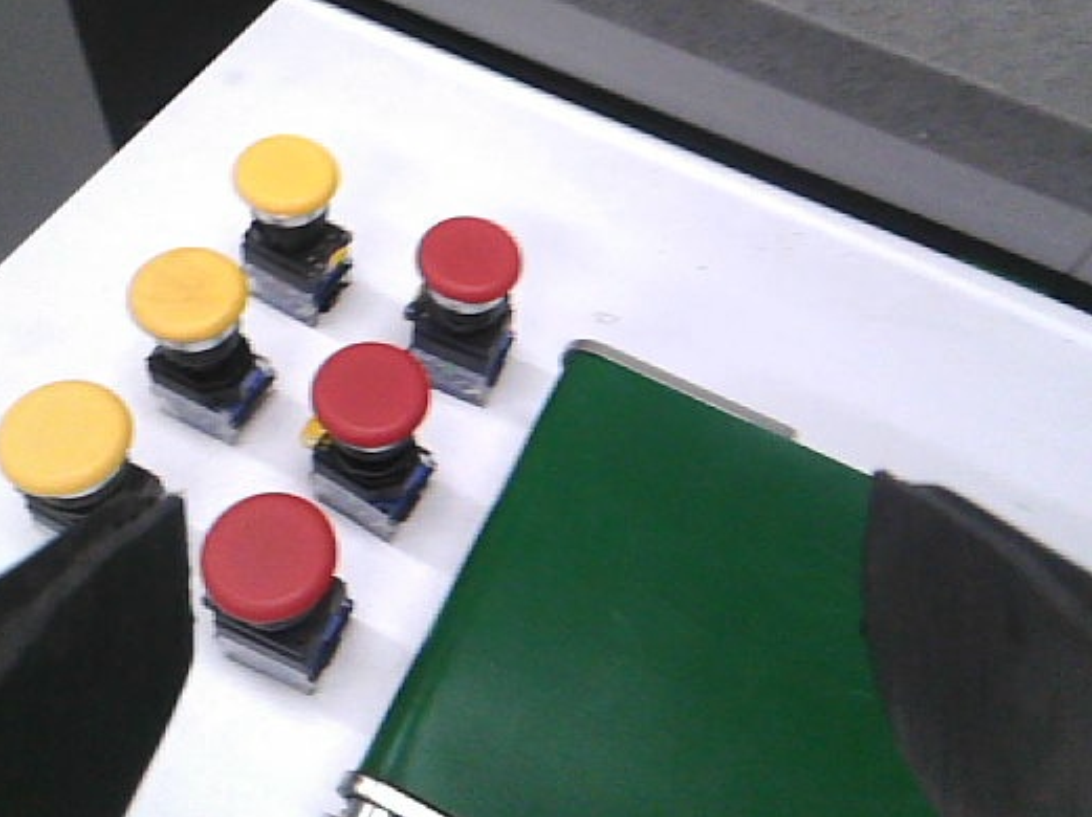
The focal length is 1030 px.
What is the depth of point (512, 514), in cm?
31.5
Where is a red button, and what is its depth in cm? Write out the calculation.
Location: (269, 551)
Endpoints: (269, 493), (269, 623)
Size in pixels = 623 - 493 = 130 px
Real size ≈ 3.7 cm
Distance = focal length × real size / size in pixels = 1030 × 3.7 / 130 = 29.3 cm
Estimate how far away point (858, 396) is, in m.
0.438
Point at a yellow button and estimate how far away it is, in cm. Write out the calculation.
Location: (66, 436)
Endpoints: (63, 382), (63, 495)
Size in pixels = 495 - 382 = 113 px
Real size ≈ 3.6 cm
Distance = focal length × real size / size in pixels = 1030 × 3.6 / 113 = 32.8 cm
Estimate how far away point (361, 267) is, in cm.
44.8
